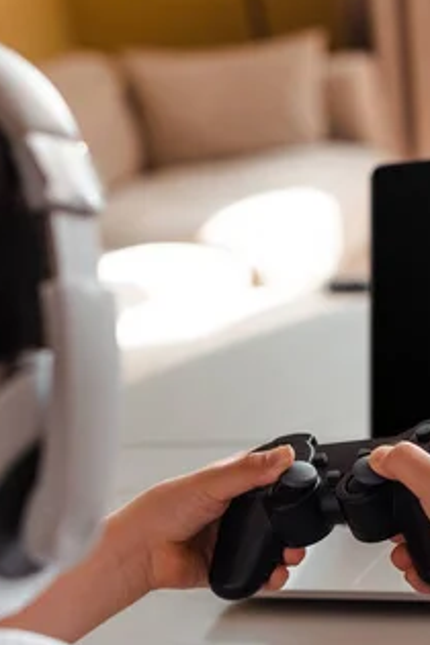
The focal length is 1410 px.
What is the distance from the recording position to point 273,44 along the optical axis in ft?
14.3

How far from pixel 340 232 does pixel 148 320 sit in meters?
1.79

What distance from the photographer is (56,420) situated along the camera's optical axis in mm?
510

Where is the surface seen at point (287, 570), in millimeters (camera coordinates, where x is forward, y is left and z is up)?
(904, -47, -160)

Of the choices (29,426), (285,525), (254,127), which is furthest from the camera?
(254,127)

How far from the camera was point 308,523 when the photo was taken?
82 cm

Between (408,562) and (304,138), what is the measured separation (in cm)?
351

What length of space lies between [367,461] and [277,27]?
403 cm

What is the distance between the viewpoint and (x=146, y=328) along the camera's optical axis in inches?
74.8

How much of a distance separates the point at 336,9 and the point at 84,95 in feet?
3.11

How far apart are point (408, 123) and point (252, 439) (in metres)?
3.15

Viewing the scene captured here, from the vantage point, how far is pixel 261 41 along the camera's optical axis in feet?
15.5

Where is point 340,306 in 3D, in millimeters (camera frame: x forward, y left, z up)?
(1831, -163, 21)

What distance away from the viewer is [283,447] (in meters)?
0.85

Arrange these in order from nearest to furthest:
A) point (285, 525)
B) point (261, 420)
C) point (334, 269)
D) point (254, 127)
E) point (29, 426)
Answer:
point (29, 426), point (285, 525), point (261, 420), point (334, 269), point (254, 127)

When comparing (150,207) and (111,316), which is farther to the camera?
(150,207)

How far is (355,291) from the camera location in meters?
1.89

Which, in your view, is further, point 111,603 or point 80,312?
point 111,603

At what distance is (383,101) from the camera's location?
4368 millimetres

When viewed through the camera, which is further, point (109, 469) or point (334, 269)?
point (334, 269)

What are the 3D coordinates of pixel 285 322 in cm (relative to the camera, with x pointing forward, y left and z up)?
(179, -9, 0)

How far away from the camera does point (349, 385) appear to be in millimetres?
1461

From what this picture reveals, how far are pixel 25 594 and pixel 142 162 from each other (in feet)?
13.0
